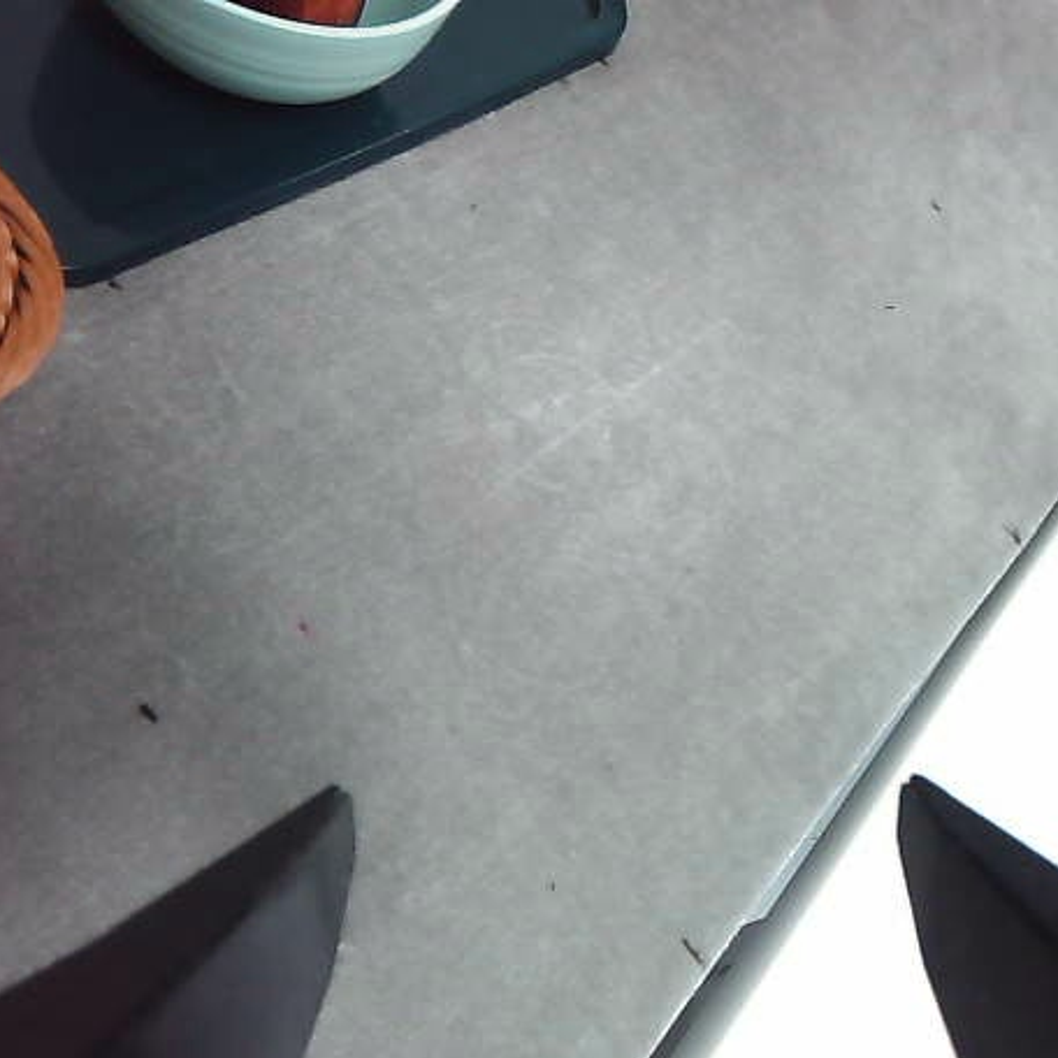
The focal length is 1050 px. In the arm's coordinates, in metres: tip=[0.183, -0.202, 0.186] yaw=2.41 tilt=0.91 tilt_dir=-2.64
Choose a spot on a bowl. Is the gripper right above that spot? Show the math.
Bowl: at (277, 59)
Spot straight below the gripper: (370, 971)
Gap right in the image ~ -0.061 m
Gap up in the image ~ 0.226 m
Image right, in the arm's axes = (cos(yaw), sin(yaw)) = (cos(2.41), sin(2.41)) = (-0.744, 0.668)
Image up, in the arm's axes = (-sin(yaw), cos(yaw)) = (-0.668, -0.744)
Move = gap right * image right + gap up * image up = -0.061 * (-0.744, 0.668) + 0.226 * (-0.668, -0.744) = (-0.106, -0.209) m
Target = tip + move = (0.183, -0.202) + (-0.106, -0.209) = (0.077, -0.411) m
Distance to move = sqrt((-0.106)**2 + (-0.209)**2) = 0.234 m
Lined up (within 0.02 m)? 0.234 >= 0.02, so no
